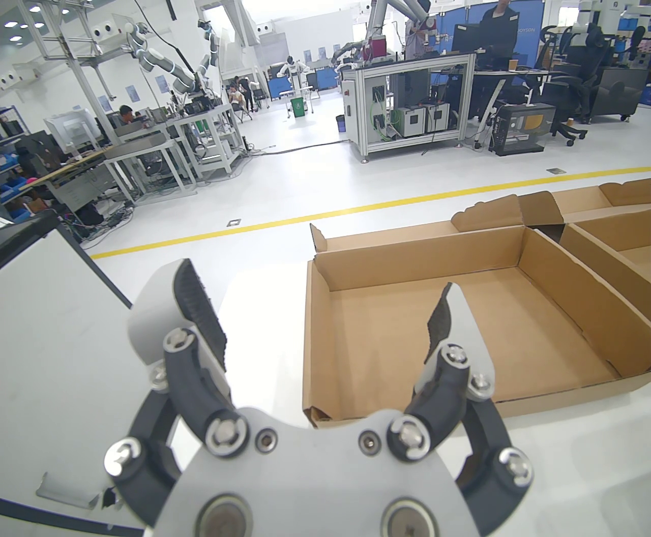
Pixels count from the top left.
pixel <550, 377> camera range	234mm
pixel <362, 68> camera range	2379mm
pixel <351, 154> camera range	3199mm
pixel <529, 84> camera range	2344mm
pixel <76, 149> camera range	2855mm
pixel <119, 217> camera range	3088mm
